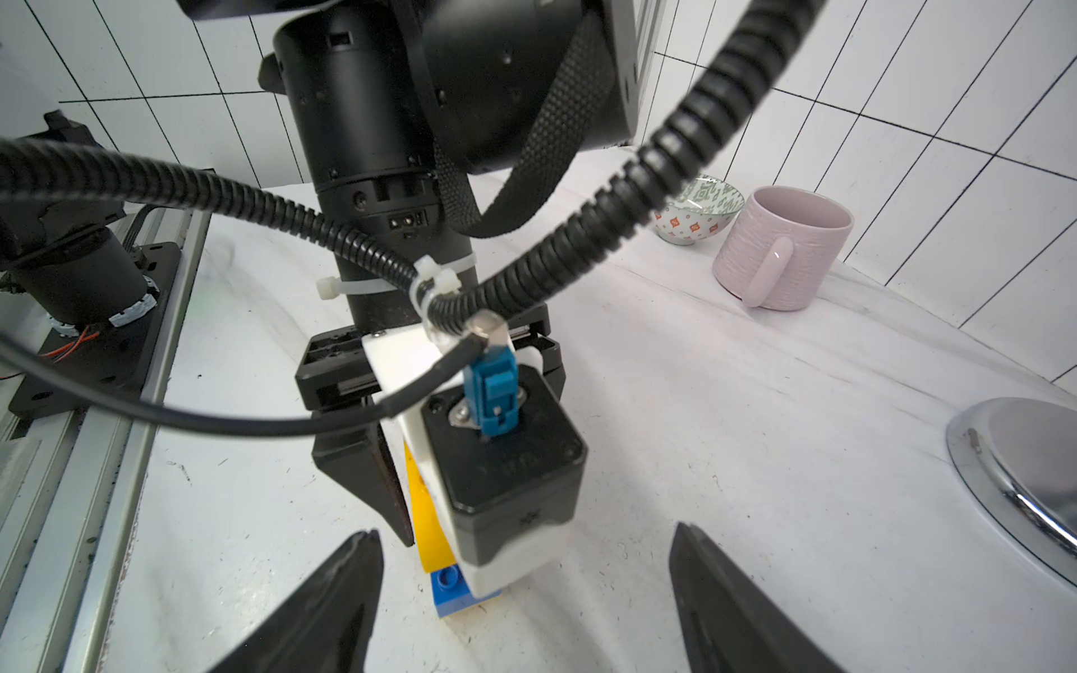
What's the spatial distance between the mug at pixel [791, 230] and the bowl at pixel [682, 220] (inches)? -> 4.3 in.
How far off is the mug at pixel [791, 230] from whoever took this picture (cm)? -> 33.8 cm.
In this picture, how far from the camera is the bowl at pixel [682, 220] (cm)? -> 42.3 cm.
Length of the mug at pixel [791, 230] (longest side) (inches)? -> 5.4 in.
